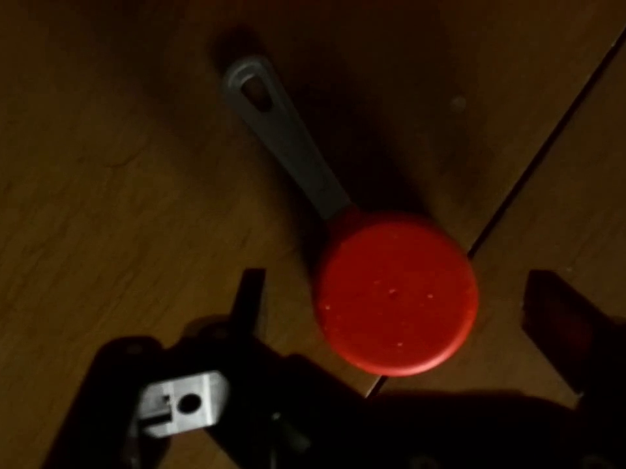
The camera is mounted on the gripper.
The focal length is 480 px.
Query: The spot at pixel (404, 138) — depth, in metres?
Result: 0.182 metres.
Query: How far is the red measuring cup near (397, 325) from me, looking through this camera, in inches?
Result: 5.7 inches.
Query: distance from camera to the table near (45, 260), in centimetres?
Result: 18.8 centimetres.
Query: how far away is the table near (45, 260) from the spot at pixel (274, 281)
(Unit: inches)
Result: 3.6 inches.
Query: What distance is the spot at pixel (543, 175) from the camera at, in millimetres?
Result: 181 millimetres.
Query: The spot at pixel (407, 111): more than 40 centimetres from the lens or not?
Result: No.
